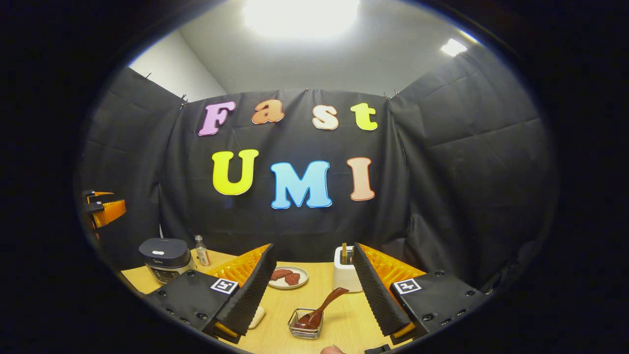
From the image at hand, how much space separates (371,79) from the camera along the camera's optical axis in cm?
217.5

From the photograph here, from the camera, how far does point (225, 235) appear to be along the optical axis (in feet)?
2.869

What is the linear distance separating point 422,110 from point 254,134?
4.046 ft

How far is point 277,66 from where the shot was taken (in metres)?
2.075

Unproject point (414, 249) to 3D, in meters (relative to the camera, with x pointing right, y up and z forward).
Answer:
(0.599, -0.478, 0.727)

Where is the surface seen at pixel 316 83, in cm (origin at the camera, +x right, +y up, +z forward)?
(0.7, 211.2, 249.9)

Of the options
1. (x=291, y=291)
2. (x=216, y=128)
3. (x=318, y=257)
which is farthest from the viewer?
(x=216, y=128)

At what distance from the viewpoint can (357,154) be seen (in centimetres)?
102.0

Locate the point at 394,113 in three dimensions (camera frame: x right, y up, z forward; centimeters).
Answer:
(66.2, 62.8, 108.9)

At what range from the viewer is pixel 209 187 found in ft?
3.030

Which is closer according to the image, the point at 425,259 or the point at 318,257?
the point at 425,259

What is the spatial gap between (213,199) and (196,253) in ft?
1.491

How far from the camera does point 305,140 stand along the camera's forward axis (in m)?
1.031

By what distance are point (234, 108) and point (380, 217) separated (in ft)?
4.848

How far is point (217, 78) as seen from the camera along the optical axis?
2.181 meters

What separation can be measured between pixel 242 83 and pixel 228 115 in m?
2.364

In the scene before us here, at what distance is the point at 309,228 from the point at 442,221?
0.796 meters

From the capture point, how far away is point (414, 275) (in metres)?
0.073

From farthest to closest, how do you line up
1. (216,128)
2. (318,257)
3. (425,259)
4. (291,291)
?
(216,128)
(318,257)
(425,259)
(291,291)

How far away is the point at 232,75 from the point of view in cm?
218.4

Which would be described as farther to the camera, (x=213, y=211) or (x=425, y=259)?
(x=213, y=211)

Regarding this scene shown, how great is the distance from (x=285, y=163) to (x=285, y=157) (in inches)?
1.96

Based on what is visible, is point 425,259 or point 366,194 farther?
point 366,194
